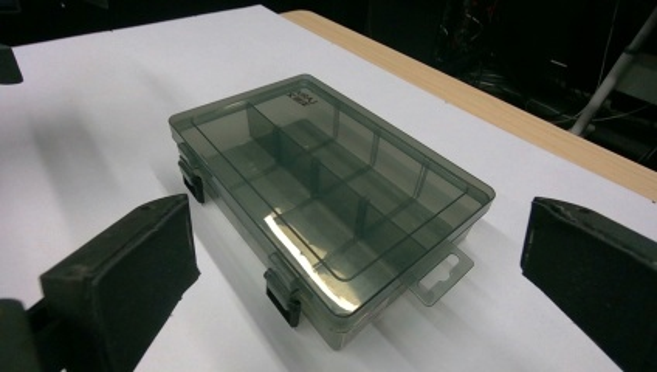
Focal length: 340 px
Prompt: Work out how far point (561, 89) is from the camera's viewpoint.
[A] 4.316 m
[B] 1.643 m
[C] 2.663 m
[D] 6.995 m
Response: B

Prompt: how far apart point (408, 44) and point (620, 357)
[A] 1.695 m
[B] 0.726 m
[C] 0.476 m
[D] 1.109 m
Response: A

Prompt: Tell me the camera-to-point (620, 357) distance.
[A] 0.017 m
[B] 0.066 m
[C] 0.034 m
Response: B

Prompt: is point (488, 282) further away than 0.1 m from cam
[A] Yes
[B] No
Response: A

